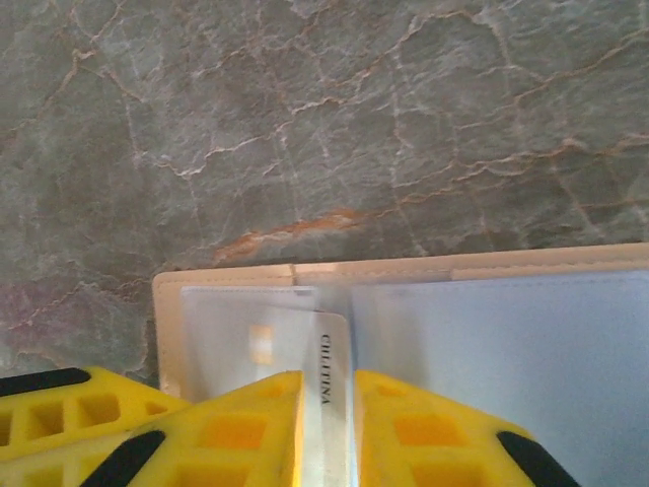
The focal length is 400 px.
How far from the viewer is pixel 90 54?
15.0 centimetres

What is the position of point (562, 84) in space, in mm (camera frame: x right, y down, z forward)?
(47, -32, 80)

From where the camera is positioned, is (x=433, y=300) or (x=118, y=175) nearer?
(x=433, y=300)

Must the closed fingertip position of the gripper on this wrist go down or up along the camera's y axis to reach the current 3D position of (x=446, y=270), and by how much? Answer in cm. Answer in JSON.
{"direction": "up", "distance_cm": 2.8}

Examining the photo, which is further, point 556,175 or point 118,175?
point 118,175

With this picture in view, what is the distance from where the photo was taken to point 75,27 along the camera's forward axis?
15.3 centimetres

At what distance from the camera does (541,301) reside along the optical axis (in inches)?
3.29

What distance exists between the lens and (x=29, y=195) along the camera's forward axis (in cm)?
17.7

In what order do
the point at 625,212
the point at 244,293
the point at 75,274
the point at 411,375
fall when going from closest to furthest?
the point at 625,212
the point at 411,375
the point at 244,293
the point at 75,274

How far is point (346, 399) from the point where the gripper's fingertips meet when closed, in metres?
0.013

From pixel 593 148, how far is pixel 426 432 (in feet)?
0.210

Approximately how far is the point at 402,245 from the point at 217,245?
6.1 centimetres

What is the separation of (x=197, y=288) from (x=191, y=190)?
0.033 meters

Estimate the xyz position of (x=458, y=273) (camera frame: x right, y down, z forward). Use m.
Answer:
(0.030, 0.008, 0.092)

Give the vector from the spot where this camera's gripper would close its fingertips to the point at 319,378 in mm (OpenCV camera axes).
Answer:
(-3, 2, 14)

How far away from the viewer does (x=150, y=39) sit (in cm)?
13.4

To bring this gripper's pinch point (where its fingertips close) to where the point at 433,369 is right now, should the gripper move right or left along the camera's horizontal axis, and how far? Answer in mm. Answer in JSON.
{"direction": "right", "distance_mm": 25}

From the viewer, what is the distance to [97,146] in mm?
152

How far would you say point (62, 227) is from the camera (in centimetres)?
16.7

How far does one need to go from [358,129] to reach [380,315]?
0.047 meters

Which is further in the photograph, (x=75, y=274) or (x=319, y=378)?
(x=75, y=274)

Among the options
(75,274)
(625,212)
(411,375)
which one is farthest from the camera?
(75,274)

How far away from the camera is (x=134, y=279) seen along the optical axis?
147 mm

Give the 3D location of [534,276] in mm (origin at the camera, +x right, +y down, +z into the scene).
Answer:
(44, 8, 84)

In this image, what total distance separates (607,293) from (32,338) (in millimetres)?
226

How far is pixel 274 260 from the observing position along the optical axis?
116mm

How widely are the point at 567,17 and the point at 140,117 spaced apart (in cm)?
13.0
